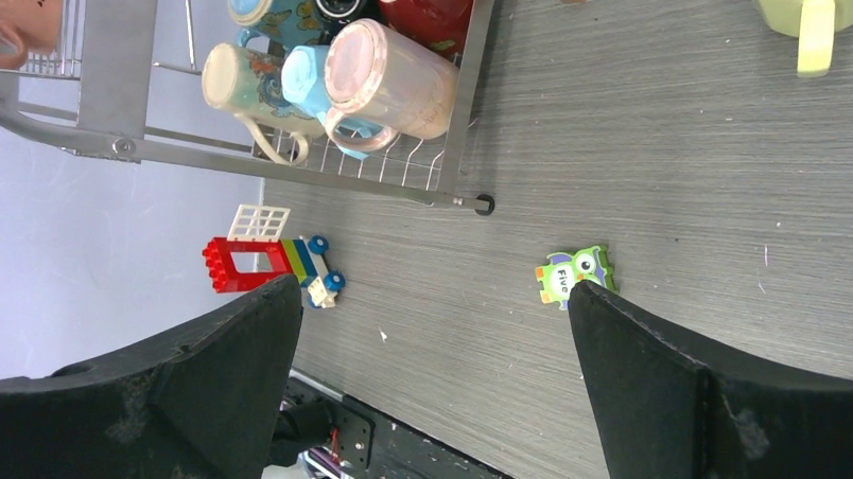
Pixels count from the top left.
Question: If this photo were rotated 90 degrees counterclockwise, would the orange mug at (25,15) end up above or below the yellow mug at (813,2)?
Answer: below

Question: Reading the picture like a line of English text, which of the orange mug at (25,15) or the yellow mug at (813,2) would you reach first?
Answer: the orange mug

